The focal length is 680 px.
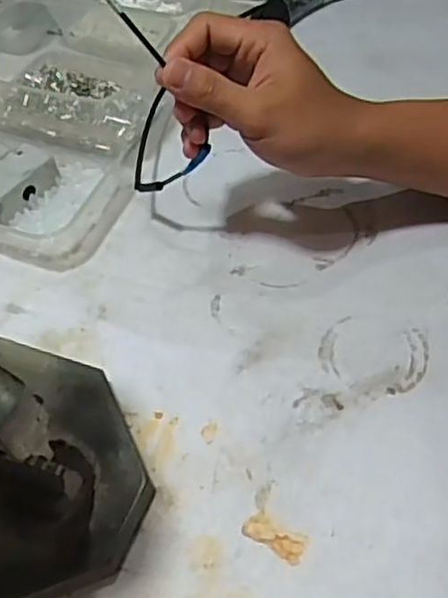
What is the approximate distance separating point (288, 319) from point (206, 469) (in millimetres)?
111

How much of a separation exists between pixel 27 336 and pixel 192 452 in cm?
15.0

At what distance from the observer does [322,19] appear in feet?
2.12

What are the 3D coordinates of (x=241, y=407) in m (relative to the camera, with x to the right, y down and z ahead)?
(0.011, 0.065, 0.416)

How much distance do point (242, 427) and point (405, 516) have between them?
102 mm

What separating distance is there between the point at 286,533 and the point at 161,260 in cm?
21.3

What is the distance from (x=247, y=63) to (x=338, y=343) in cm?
18.1

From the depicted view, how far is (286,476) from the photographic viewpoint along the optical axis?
385mm

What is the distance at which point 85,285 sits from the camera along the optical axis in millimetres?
486

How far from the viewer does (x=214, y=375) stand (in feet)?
1.42

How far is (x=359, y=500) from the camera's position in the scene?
0.37 meters

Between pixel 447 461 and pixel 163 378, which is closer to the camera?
pixel 447 461

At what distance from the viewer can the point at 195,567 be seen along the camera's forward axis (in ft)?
1.19

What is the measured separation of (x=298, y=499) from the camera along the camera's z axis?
14.80 inches

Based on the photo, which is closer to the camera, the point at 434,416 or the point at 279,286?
the point at 434,416

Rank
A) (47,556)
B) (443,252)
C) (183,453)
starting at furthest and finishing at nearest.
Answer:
(443,252), (183,453), (47,556)

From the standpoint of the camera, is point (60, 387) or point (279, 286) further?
point (279, 286)

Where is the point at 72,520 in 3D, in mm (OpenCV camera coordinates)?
(-78, 114, 368)

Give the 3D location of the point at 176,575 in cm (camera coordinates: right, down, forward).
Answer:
(-2.4, 14.0, 36.2)

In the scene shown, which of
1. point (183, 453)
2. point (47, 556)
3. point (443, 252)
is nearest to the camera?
point (47, 556)

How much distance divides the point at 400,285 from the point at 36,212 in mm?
281

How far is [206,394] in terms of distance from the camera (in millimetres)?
423

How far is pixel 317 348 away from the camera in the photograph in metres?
0.43
